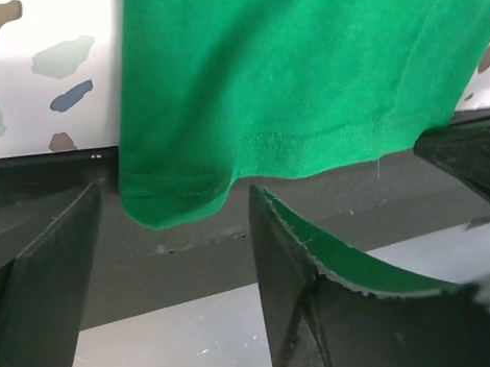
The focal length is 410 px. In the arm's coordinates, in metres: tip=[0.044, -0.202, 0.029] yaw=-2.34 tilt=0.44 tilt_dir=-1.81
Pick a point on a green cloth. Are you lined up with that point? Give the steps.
Green cloth: pixel (312, 17)
Spot straight below the gripper: (166, 181)
Gap right in the image ≈ 0.062 m
Gap up in the image ≈ 0.053 m
Image right, in the arm's axes = (cos(yaw), sin(yaw)) = (cos(-2.34), sin(-2.34)) = (-0.696, -0.718)
Image up, in the arm's axes = (-sin(yaw), cos(yaw)) = (0.718, -0.696)
Move = gap right × image right + gap up × image up = 0.062 × (-0.696, -0.718) + 0.053 × (0.718, -0.696) = (-0.005, -0.081) m
Target = tip + move = (0.044, -0.202) + (-0.005, -0.081) = (0.039, -0.283) m
Distance to move = √((-0.005)² + (-0.081)²) = 0.081 m
Lined up (within 0.02 m)? 0.081 ≥ 0.02, so no
